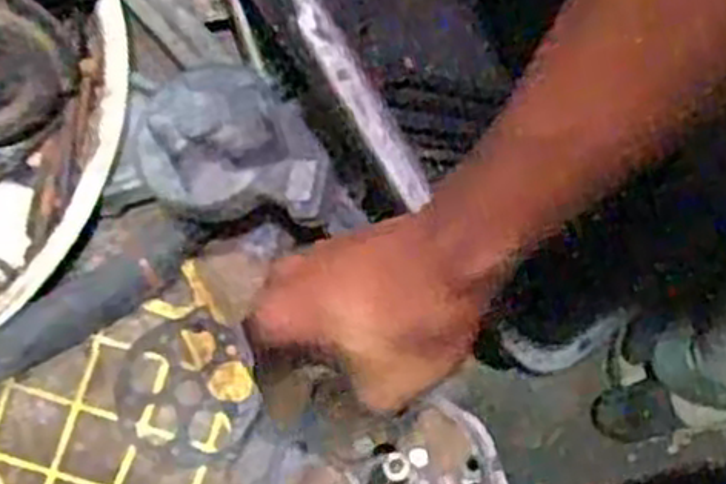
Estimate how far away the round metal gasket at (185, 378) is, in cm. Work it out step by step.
Edges: (194, 310), (193, 466)
Actual span ≈ 9.4 cm
Apparent span = √((194 - 193)² + (466 - 310)²) = 156 px
Focal length ≈ 1090 px
Distance from the camera = focal length × actual span / apparent span = 1090 × 9.4 / 156 = 65.7 cm
